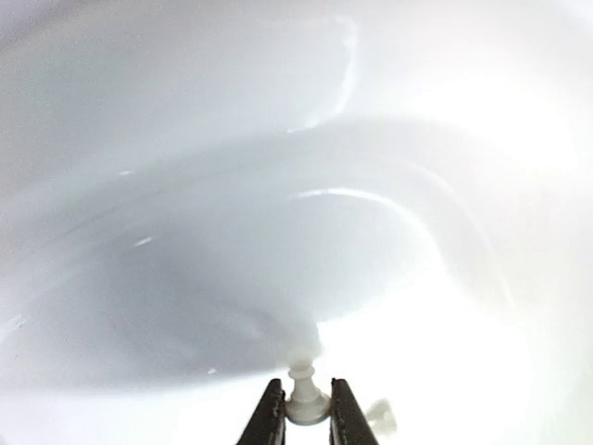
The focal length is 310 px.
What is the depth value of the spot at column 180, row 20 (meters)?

Approximately 0.077 meters

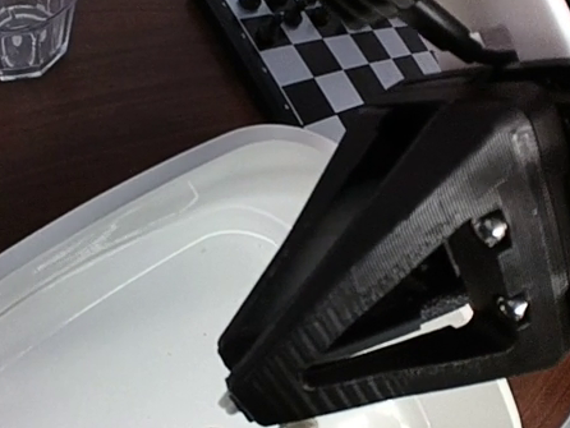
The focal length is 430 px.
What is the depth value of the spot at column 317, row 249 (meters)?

Approximately 0.107 meters

